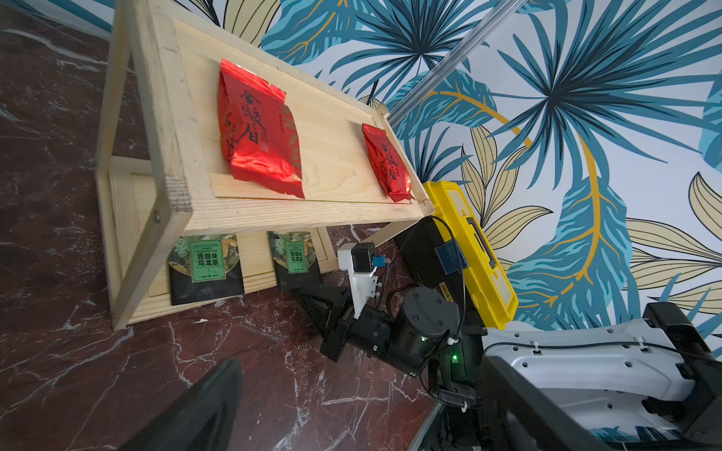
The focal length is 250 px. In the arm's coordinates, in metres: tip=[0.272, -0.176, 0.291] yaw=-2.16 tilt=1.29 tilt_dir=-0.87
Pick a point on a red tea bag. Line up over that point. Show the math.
Red tea bag: pixel (259, 136)
Spot straight below the gripper: (162, 422)
Error right in the picture ≈ -0.056 m (as if seen from straight overhead; perspective puts the point's pixel right of the landing spot)
Error up in the picture ≈ 0.137 m
Picture right, in the arm's axes = (cos(yaw), sin(yaw)) = (cos(-2.16), sin(-2.16)) = (-0.556, -0.831)
Picture up, in the arm's axes = (-sin(yaw), cos(yaw)) = (0.831, -0.556)
Move = error right · picture right + error up · picture up = -0.056 · (-0.556, -0.831) + 0.137 · (0.831, -0.556) = (0.145, -0.030) m
Goal = tip + move = (0.272, -0.176) + (0.145, -0.030) = (0.417, -0.206) m
Distance to move = √(0.145² + (-0.030)²) = 0.148 m
Lined up before the move (within 0.02 m)? 0.148 ≥ 0.02, so no
